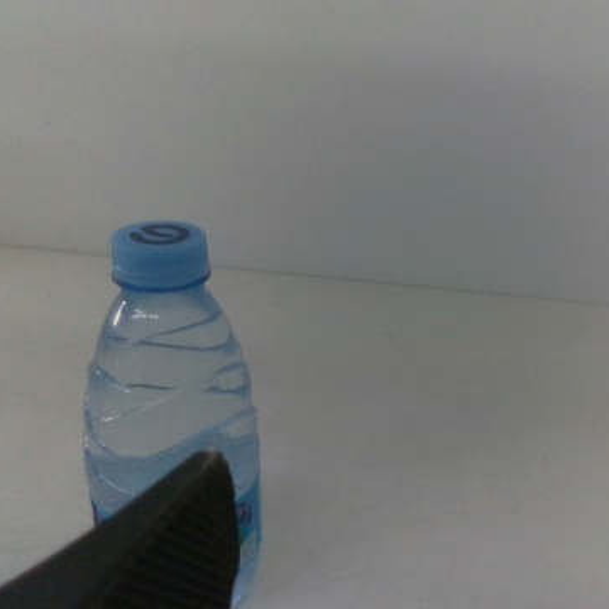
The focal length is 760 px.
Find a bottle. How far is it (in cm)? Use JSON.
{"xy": [168, 400], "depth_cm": 27.4}
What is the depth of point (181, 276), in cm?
26.3
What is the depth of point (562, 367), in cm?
55.1
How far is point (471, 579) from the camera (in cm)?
35.5
